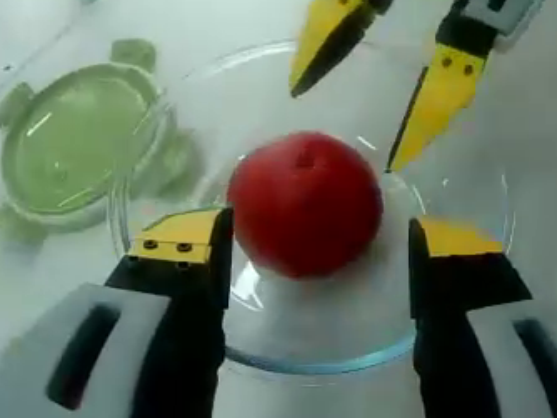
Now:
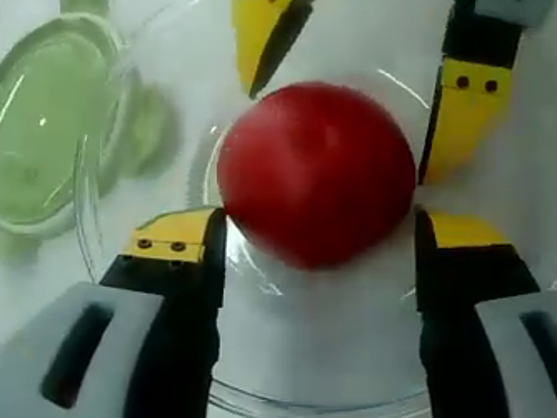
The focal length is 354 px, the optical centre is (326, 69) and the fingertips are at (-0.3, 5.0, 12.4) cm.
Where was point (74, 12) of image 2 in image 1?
[123, 63]
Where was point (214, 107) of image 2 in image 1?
[235, 151]
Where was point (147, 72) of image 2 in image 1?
[182, 116]
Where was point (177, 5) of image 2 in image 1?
[217, 65]
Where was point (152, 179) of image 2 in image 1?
[171, 201]
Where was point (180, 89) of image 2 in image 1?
[208, 133]
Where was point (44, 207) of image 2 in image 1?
[67, 202]
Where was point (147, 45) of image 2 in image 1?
[185, 94]
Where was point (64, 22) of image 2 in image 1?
[112, 68]
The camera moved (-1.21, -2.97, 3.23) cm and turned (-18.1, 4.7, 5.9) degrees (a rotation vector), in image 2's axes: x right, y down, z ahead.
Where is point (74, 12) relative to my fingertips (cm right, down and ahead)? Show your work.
Match in image 1: (123, 63)
Lens distortion: too large to triangulate
Depth ≈ 21.2 cm
Right of the camera ≈ -18.9 cm
Down from the camera ≈ -4.3 cm
Offset = (right, down, depth) − fingertips = (-18.9, -4.3, 21.2) − (-0.3, 5.0, 12.4) = (-18.6, -9.3, 8.8) cm
If I closed now, would that point be between the fingertips? no
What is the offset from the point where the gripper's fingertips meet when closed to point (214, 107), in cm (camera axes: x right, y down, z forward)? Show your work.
Match in image 1: (235, 151)
Lens distortion: small
Corrected for the turn = (235, 151) rotated by (18.1, -4.7, -5.9) degrees = (209, 49)
Shift in y = 49 − 107 = -58 px
Pixels from centre = 49 − 69 = -20 px
Depth = (focal length × move down − pixels from centre × move ahead) ÷ shift = (354 × (-2.97) − (-20) × 3.23) ÷ (-58) = (-1051.38 − (-64.6)) ÷ (-58) = -986.78 ÷ (-58) = 17.0 cm
Right of the camera ≈ -5.6 cm
Down from the camera ≈ 1.9 cm
Offset = (right, down, depth) − fingertips = (-5.6, 1.9, 17.0) − (-0.3, 5.0, 12.4) = (-5.3, -3.1, 4.6) cm
If I closed now, would that point be between the fingertips? no
